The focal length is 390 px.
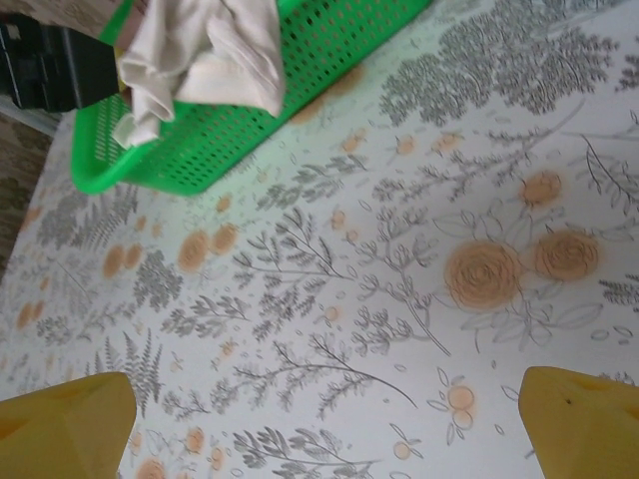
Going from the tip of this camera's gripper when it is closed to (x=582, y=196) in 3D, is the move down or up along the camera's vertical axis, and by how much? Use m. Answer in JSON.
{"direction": "up", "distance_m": 0.057}

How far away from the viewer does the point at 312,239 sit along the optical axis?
28.8 cm

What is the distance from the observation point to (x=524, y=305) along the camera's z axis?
0.194 meters

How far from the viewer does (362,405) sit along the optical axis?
0.224m

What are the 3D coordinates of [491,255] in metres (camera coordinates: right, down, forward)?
(0.092, 0.009, 0.211)

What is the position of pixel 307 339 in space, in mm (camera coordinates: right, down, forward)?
(-10, 67, 261)

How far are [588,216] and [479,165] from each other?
0.214 ft

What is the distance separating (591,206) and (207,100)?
0.236 metres

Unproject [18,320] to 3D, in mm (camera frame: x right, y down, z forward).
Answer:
(-434, 117, 549)

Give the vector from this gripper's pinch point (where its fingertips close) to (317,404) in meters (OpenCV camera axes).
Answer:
(-0.005, 0.067, 0.147)

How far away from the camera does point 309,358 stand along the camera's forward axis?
255 millimetres

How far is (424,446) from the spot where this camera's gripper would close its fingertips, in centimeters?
13.6

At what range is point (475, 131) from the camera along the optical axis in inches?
9.53

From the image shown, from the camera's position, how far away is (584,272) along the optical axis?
7.25 inches

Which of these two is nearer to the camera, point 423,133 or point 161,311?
point 423,133

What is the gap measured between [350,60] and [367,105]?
4.2 centimetres

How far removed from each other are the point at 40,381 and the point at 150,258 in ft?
0.712

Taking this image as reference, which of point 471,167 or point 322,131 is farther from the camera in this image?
point 322,131

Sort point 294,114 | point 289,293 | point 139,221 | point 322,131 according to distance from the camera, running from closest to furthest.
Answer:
point 289,293, point 322,131, point 294,114, point 139,221

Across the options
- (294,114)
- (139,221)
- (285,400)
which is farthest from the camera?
(139,221)

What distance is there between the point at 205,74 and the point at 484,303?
0.720 feet

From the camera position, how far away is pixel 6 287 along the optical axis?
62.2 cm

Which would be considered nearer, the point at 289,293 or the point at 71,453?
the point at 71,453

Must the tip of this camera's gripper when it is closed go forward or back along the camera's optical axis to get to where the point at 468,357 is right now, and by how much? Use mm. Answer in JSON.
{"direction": "forward", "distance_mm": 107}

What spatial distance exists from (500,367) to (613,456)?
0.436 feet

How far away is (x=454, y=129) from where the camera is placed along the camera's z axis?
0.251 metres

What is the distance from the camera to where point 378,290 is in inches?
9.56
